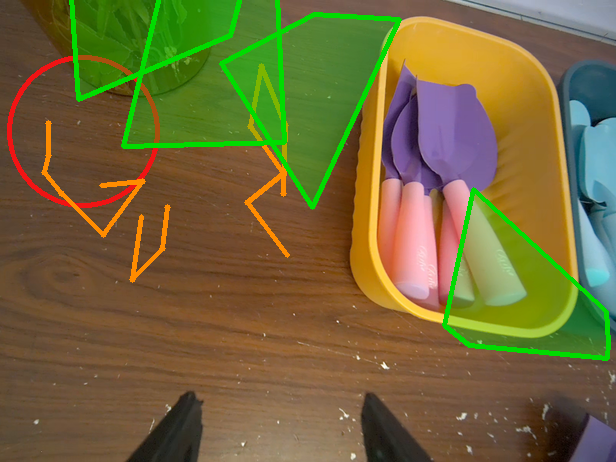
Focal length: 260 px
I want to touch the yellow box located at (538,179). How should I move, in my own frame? 23.4 cm to the right, 3.1 cm up, 16.6 cm forward
